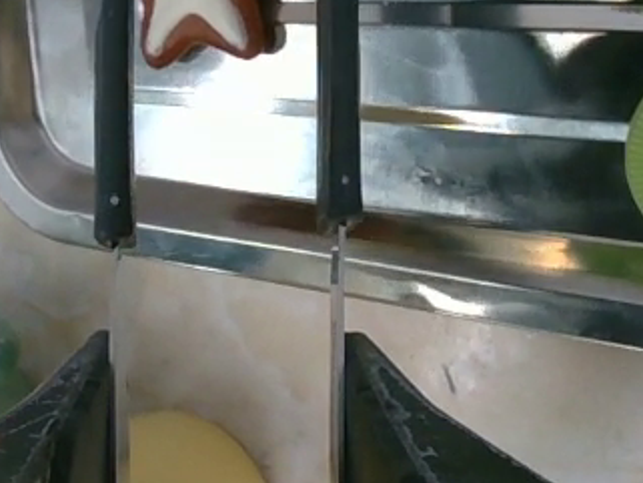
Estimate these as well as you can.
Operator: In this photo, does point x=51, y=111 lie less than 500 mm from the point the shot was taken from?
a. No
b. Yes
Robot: b.
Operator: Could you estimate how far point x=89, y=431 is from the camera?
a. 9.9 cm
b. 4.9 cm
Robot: a.
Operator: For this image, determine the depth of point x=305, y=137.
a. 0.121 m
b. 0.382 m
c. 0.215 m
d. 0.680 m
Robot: c.
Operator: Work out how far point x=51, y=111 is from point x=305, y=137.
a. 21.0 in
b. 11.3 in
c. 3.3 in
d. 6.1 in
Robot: c.
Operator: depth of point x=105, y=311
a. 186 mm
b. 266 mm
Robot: b.
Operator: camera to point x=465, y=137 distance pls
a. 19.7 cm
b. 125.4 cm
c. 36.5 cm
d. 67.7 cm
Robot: a.
